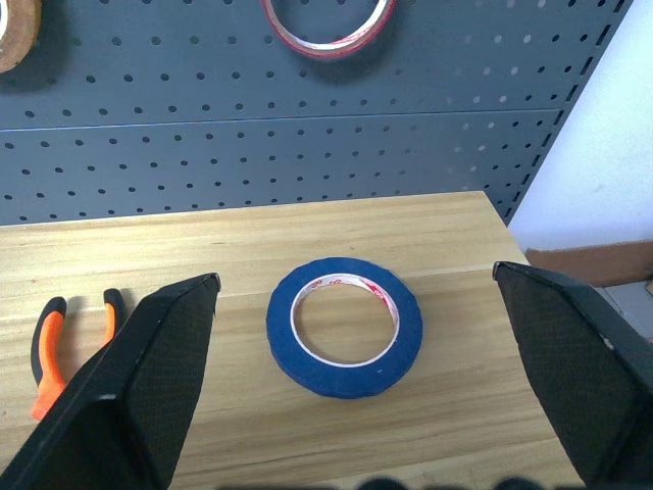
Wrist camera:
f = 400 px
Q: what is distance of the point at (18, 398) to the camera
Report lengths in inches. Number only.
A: 9.7
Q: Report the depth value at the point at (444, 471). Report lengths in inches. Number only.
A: 9.3
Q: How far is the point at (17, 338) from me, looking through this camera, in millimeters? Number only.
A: 272
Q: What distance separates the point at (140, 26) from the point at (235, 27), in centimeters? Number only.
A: 5.9
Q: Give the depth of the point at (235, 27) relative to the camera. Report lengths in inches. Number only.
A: 10.2
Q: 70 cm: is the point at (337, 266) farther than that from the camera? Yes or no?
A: No
